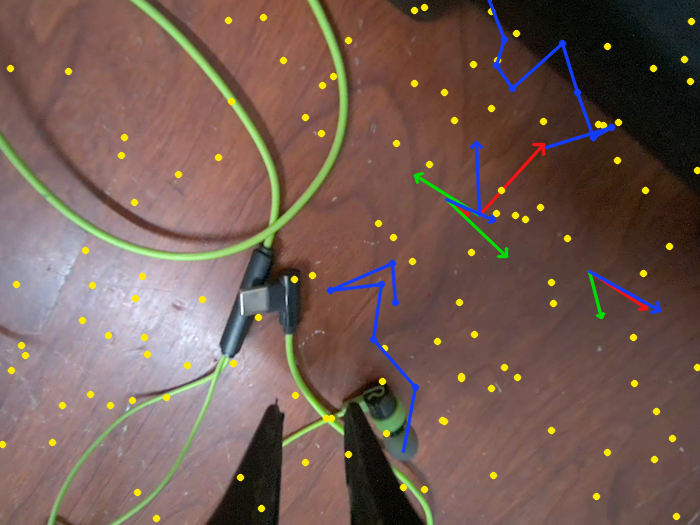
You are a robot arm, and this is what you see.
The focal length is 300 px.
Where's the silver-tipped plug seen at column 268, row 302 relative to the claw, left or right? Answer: left
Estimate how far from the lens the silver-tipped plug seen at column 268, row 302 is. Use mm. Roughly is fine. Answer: approx. 93 mm
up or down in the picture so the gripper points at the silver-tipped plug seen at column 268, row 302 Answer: up
